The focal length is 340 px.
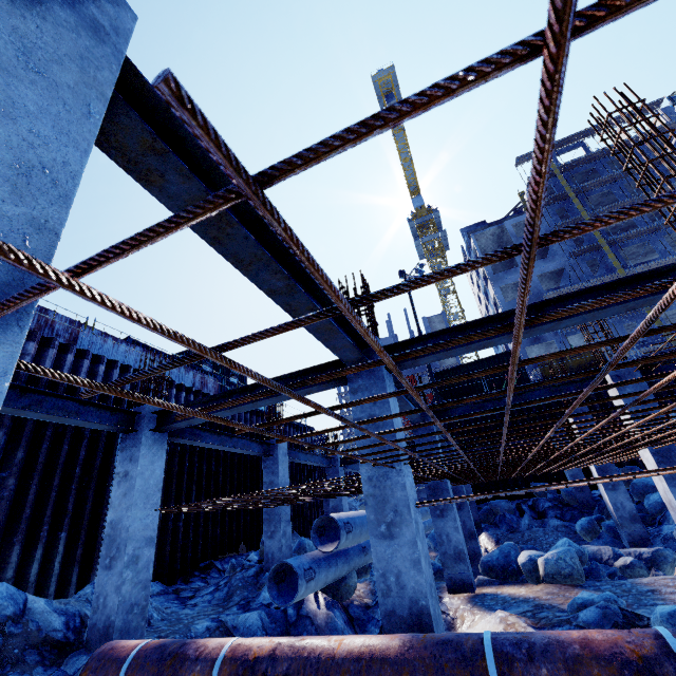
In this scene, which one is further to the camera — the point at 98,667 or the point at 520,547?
the point at 520,547

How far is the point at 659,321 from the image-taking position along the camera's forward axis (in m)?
29.6

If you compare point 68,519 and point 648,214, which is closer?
point 68,519

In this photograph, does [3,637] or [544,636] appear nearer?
[544,636]

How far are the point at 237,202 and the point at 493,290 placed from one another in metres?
43.7

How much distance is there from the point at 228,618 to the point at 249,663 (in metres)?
5.15

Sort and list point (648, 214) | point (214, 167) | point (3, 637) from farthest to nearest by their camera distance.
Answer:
point (648, 214)
point (3, 637)
point (214, 167)

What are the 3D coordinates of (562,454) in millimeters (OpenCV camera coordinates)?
(4373, 2274, 6586)

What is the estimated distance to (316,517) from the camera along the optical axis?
2133 cm

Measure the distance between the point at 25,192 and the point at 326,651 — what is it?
4.14m

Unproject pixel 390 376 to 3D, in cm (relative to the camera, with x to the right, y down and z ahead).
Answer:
(87, 64, 561)

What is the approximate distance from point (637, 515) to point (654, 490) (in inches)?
186

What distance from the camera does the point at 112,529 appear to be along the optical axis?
607 cm

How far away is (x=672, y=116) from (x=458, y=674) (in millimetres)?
60076

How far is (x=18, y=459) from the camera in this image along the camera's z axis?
850 cm

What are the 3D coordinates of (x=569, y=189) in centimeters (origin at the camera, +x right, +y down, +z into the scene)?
(2626, -1681, 3828)

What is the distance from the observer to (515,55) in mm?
459

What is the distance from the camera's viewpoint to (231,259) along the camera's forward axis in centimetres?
282

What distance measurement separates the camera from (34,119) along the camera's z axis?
44.1 inches

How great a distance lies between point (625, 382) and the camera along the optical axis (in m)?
2.15

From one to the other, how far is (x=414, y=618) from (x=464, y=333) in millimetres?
3722

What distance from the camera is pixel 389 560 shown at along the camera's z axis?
420 cm

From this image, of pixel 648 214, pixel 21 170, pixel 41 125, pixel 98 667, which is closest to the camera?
pixel 21 170
